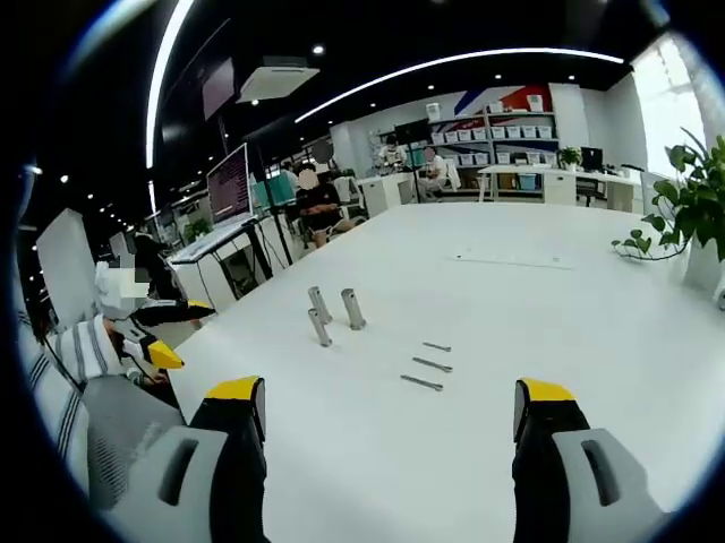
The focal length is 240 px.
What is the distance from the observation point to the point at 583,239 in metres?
0.464

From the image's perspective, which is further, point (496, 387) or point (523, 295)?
point (523, 295)

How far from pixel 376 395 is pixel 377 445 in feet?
0.211

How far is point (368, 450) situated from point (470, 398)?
0.382 feet

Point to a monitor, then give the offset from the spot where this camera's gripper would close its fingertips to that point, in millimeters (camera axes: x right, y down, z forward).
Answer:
[230, 181], offset (-500, -382, 527)

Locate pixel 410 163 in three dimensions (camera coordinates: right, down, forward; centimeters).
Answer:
(58.4, -203.7, 396.1)

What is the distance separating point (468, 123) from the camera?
430.4 cm

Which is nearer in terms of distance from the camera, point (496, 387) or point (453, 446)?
point (453, 446)

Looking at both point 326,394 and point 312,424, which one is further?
point 326,394

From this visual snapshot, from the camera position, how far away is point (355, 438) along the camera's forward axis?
20.2cm

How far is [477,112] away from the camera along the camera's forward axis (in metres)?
4.126

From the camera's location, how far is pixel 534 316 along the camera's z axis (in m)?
0.296

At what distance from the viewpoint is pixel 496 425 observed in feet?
0.582

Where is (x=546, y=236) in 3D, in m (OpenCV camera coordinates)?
(0.447, -0.106, 0.521)

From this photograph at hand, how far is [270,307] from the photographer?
492 mm

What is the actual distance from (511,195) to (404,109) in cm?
322.9

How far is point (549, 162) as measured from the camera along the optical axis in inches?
137.79

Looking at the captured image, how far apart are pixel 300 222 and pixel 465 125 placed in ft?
14.490
